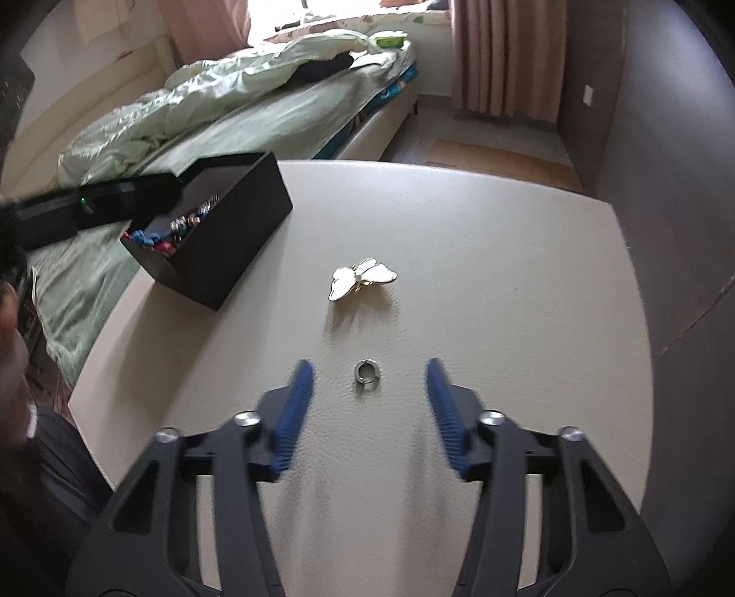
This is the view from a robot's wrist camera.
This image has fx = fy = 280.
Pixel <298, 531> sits 9.6 cm from the camera.
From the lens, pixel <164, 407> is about 14.0 cm away.
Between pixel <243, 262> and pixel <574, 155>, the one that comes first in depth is pixel <243, 262>.
